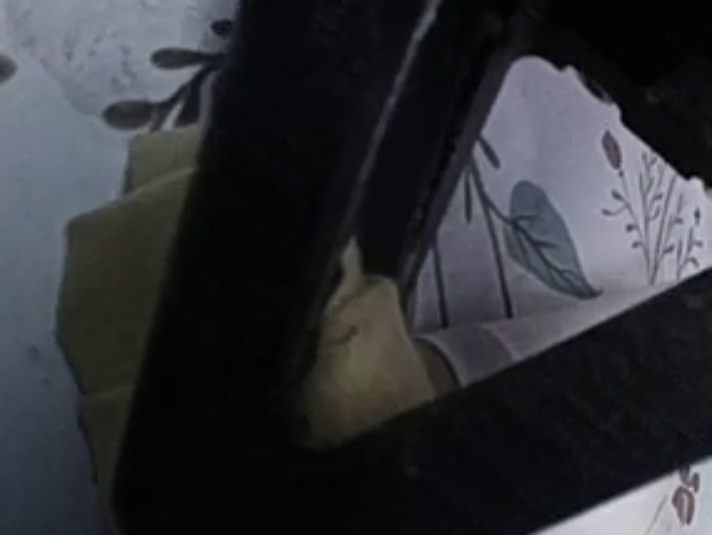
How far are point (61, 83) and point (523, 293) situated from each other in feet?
0.261

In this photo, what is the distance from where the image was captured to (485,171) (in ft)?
0.411

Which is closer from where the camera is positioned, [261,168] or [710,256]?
[261,168]

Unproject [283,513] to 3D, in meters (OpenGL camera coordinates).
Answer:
(-0.005, -0.018, -0.060)

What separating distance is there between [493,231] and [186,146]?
5.6cm

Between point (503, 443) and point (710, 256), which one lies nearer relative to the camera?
point (503, 443)

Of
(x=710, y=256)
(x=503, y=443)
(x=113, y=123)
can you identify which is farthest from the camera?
(x=710, y=256)

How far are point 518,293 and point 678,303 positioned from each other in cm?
8.3

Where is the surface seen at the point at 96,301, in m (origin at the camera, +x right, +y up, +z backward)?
(-0.024, -0.003, -0.077)

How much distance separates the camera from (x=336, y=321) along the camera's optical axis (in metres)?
0.063

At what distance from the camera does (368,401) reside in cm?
6.3

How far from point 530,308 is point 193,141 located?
67 mm

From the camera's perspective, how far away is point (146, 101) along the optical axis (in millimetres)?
85

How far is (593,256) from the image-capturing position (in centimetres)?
14.8

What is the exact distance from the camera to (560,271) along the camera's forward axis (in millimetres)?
141

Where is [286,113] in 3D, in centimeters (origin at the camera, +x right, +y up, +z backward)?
(-0.5, 1.0, -5.7)

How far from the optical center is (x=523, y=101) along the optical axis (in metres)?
0.133

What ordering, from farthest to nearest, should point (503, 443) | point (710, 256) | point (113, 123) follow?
point (710, 256) > point (113, 123) > point (503, 443)

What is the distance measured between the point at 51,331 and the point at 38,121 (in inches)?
0.78

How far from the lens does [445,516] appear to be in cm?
5.5

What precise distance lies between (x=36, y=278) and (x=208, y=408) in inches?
1.01

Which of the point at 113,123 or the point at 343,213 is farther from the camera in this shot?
the point at 113,123

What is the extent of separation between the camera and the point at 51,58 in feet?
0.252
